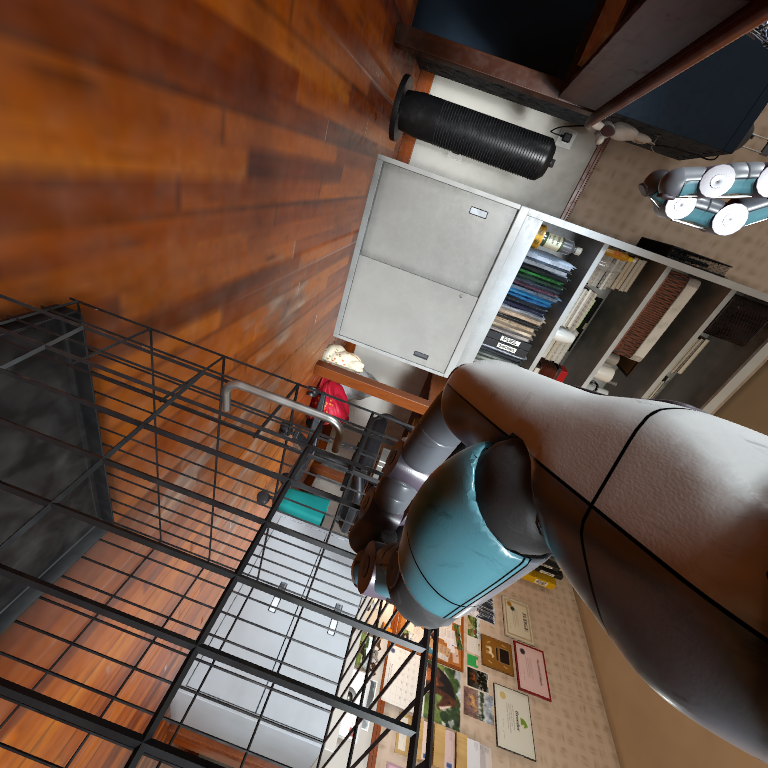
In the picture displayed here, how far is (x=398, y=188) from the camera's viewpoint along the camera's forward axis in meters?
1.651

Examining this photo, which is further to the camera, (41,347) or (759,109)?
(759,109)

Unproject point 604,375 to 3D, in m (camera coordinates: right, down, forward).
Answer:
(1.197, -0.046, 1.938)

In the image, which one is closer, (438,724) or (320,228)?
(320,228)

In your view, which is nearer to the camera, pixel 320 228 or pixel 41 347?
pixel 41 347

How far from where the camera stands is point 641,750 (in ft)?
6.521

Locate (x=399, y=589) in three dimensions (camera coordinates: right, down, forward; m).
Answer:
(0.005, 0.070, 0.121)

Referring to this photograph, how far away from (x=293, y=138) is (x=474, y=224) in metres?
1.059

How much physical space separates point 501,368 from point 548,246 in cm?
188.2

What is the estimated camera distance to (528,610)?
2.691 metres

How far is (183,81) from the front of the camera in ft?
1.606

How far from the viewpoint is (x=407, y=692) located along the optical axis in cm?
204.5

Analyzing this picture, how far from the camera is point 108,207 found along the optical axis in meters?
0.450

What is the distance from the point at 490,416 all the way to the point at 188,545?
50.20 inches

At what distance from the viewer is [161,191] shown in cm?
52.0

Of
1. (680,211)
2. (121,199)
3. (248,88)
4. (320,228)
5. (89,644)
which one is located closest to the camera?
(680,211)

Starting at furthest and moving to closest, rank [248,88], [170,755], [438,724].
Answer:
1. [438,724]
2. [248,88]
3. [170,755]

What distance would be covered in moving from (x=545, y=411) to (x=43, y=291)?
1.804 feet

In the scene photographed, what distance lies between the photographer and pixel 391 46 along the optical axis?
124.3cm

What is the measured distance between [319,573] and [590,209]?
2.481 meters

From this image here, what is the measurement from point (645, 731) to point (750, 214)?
2.966 meters

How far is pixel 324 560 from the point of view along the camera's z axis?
6.776ft

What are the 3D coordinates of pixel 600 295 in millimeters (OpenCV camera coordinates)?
(1265, -517, 2086)
